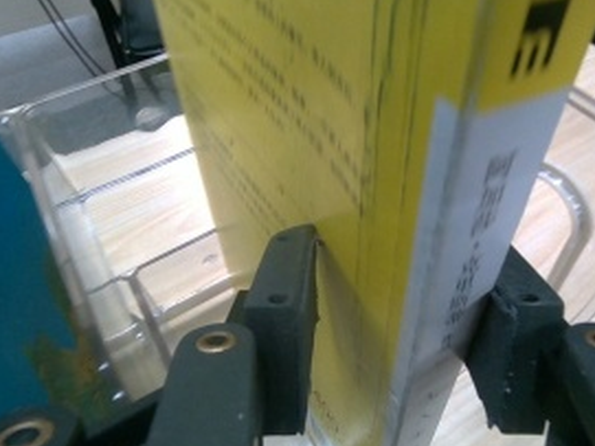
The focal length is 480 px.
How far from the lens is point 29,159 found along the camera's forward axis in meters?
0.172

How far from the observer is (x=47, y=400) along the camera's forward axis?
16.4cm

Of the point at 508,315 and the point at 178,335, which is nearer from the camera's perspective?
the point at 508,315

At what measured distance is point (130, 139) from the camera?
1.216 feet

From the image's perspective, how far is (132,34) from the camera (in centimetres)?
92.3

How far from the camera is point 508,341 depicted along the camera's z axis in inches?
2.88

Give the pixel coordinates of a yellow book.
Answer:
[367, 135]

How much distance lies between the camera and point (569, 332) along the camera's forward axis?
0.224 ft

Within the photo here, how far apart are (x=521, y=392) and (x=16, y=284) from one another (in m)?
0.157

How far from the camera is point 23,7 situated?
1.226m

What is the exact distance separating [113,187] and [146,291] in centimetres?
9.3

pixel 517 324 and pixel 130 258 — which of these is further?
pixel 130 258

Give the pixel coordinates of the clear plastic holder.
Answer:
(124,288)

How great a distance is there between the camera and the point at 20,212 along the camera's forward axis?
171 mm

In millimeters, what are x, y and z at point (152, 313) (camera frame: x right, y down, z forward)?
(-80, 50, 273)

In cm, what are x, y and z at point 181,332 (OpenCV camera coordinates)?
(-6.3, 6.1, 26.7)

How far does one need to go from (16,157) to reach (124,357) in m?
0.106

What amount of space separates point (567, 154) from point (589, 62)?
320mm

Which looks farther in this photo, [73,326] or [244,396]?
[73,326]
